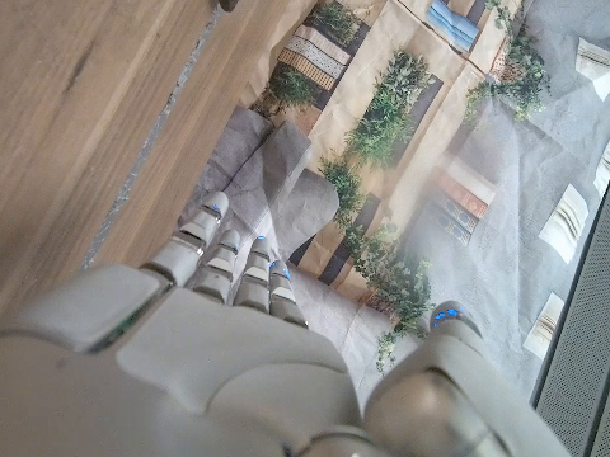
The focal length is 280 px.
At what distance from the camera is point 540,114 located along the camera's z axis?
0.678 m

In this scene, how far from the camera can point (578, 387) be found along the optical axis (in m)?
1.176

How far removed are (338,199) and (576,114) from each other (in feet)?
1.881

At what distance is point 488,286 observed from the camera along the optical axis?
0.638 metres

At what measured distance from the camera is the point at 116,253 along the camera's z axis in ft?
0.966

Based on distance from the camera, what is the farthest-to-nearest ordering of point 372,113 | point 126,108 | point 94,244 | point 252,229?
point 372,113 → point 252,229 → point 94,244 → point 126,108

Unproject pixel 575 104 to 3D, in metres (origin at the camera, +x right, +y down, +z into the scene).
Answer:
(0.586, -0.249, 0.698)

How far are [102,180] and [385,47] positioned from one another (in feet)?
1.955

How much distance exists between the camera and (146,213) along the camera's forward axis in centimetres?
33.1

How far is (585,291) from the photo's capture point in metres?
1.308

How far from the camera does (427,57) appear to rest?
2.063 feet

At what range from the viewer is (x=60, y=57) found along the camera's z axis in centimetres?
13.0

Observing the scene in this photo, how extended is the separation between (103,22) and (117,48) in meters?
0.019

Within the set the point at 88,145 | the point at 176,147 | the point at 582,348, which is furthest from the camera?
the point at 582,348

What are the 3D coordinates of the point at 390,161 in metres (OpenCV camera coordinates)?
(0.168, -0.123, 0.595)

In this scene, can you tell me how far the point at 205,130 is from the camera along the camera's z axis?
0.411m

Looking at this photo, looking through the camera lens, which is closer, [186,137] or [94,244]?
[94,244]

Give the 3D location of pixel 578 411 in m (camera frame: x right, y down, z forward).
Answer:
(1.002, 0.629, 1.142)

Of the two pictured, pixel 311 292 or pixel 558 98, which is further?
pixel 558 98

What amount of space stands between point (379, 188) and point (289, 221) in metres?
0.187

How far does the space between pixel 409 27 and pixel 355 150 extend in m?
0.273

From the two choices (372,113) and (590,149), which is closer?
(372,113)

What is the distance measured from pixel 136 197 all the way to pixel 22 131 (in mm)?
163
